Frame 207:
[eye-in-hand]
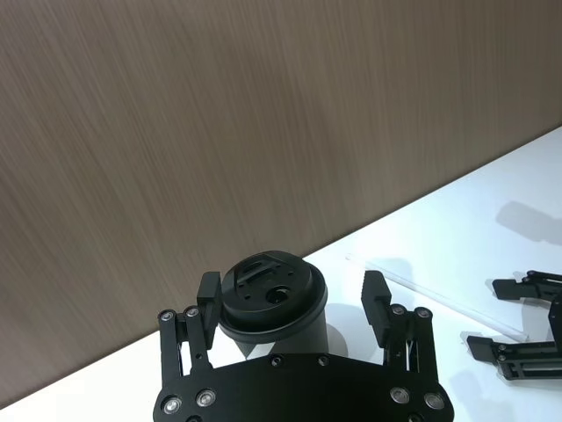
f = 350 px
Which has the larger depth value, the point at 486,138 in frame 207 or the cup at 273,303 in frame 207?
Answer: the point at 486,138 in frame 207
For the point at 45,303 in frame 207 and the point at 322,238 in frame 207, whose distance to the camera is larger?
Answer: the point at 322,238 in frame 207
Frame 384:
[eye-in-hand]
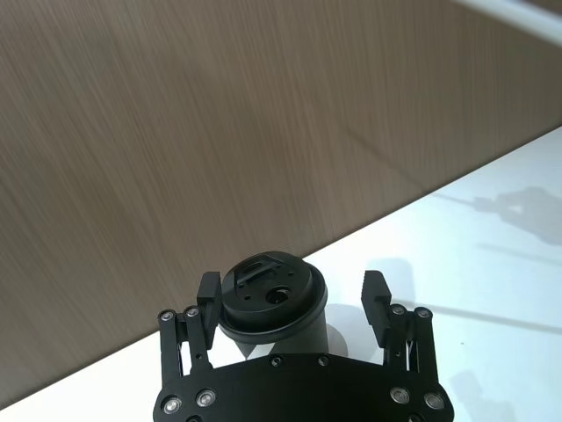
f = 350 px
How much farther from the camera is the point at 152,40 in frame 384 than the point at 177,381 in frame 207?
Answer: 8.4 in
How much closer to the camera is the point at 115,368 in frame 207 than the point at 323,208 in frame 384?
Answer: 3.7 in
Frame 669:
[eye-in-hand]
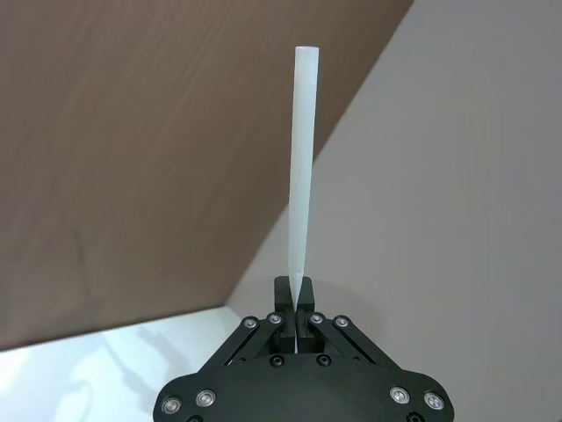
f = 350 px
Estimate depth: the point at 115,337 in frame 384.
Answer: 15.9 in
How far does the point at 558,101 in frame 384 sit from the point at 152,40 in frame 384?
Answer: 27.3 in
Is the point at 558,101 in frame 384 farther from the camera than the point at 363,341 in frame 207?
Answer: yes
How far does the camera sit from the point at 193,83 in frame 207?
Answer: 14.1 in
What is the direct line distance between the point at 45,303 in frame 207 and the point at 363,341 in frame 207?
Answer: 12.9 in
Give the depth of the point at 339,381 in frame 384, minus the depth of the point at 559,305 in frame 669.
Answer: -14.2 in
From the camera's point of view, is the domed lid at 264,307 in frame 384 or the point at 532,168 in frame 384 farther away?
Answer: the point at 532,168 in frame 384
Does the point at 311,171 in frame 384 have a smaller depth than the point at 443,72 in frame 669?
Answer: yes
